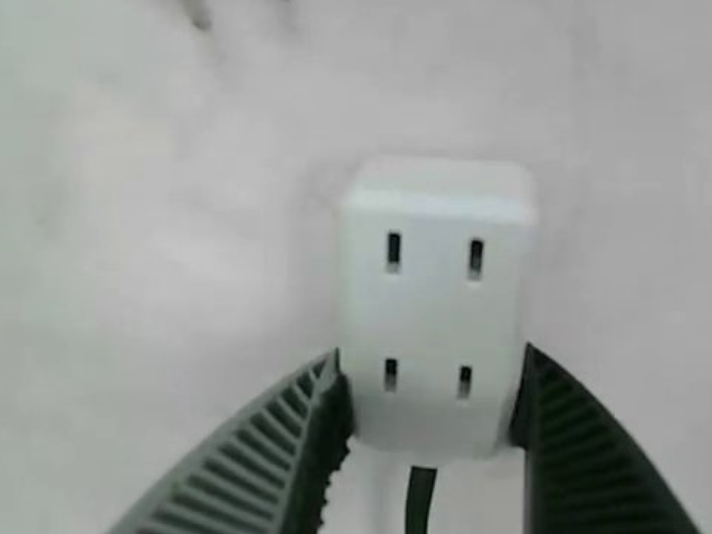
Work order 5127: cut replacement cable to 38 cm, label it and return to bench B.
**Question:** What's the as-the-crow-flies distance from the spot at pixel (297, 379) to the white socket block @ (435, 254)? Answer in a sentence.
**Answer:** distance from the spot at pixel (297, 379) to the white socket block @ (435, 254) is roughly 3.5 cm

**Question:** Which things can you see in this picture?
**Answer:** I can see a white block with four dark slots, two dark ridged gripper fingers and a black strip below the block, all against a pale surface.

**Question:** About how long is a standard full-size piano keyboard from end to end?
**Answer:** About 1.2 metres

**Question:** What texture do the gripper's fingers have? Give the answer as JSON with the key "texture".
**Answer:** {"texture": "parallel ridges"}

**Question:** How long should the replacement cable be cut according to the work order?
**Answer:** The replacement cable should be cut to 38 cm.

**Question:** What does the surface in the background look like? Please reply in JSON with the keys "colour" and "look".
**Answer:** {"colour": "pale grey-white", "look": "plain and slightly blotchy"}

